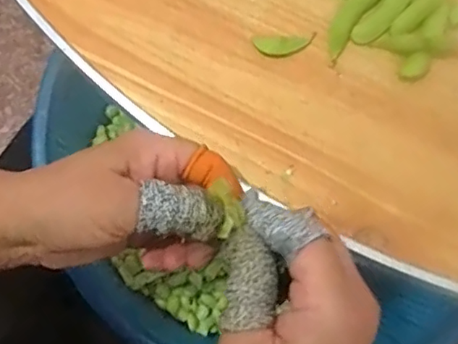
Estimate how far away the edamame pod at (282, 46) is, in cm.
33.9
